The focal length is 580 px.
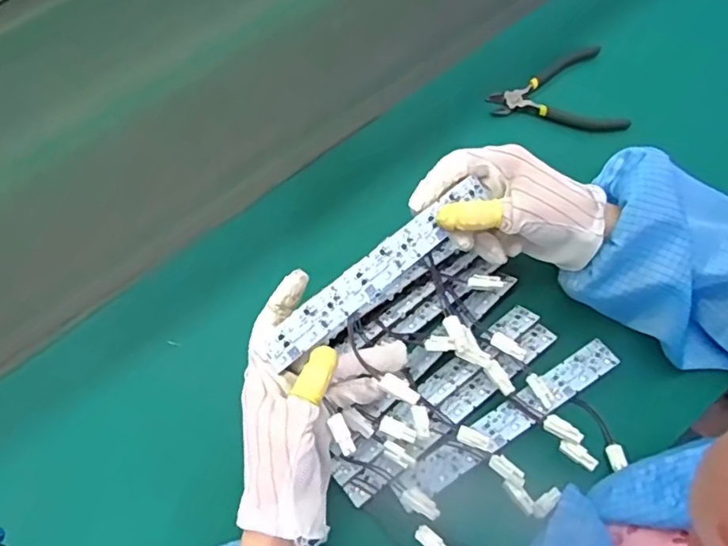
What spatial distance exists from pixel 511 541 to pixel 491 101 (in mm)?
377

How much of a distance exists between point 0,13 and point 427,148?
486 mm

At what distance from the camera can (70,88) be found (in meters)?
0.594

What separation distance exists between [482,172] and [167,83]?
0.354 meters

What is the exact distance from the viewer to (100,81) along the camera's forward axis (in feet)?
1.951

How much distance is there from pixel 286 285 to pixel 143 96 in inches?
12.79

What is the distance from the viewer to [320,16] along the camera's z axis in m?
0.616

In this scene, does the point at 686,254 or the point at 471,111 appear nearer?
the point at 686,254

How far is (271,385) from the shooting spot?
35.5 cm

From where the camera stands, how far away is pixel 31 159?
0.543m

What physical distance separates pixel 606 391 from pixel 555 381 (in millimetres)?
40

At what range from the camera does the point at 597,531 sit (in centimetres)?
28.6

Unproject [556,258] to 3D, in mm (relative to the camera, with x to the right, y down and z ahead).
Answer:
(142, -11, 430)

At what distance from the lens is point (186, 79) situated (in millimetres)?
588

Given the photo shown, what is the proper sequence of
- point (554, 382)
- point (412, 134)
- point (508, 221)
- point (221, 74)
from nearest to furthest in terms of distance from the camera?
point (508, 221) → point (554, 382) → point (412, 134) → point (221, 74)

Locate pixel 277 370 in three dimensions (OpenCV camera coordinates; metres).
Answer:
(-0.054, 0.060, 0.361)

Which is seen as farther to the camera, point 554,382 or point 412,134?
point 412,134

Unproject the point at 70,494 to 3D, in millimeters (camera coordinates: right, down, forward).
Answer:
(-223, 168, 443)

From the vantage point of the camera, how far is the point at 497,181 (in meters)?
0.410

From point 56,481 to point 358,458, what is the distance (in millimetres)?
233

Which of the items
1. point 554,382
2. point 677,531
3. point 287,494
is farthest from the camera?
point 554,382

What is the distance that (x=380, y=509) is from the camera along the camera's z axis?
40.8cm
